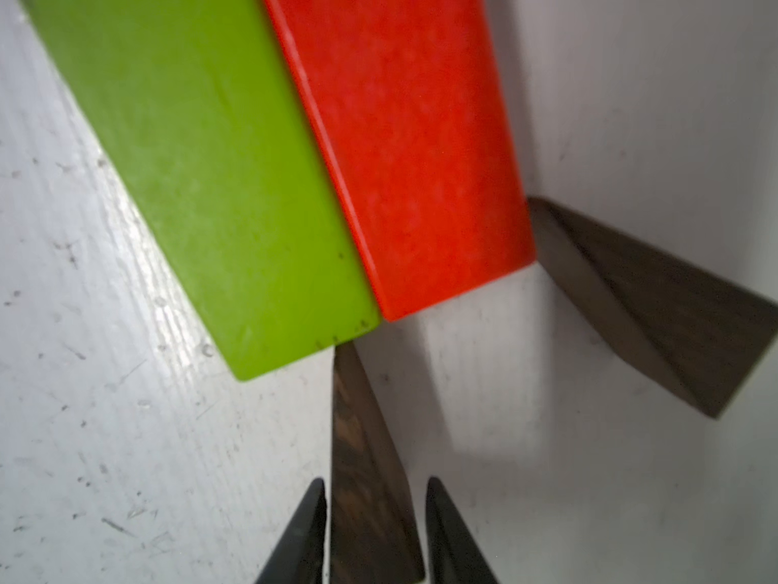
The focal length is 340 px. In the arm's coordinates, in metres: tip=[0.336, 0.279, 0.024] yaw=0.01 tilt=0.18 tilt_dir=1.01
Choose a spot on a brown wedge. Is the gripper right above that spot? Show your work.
Brown wedge: pixel (367, 475)
Where the gripper would land: (378, 496)
Offset right in the picture ≈ -0.004 m
Offset up in the picture ≈ 0.022 m
Picture right, in the arm's axes = (cos(yaw), sin(yaw)) = (cos(0.01), sin(0.01)) = (1.000, 0.010)
Picture up, in the arm's axes = (-sin(yaw), cos(yaw)) = (-0.010, 1.000)
Move = offset right * picture right + offset up * picture up = -0.004 * (1.000, 0.010) + 0.022 * (-0.010, 1.000) = (-0.004, 0.022) m
New position = tip + move = (0.336, 0.279) + (-0.004, 0.022) = (0.332, 0.301) m
Length of the move = sqrt((-0.004)^2 + 0.022^2) = 0.022 m
Lined up (within 0.02 m)? 0.022 >= 0.02, so no
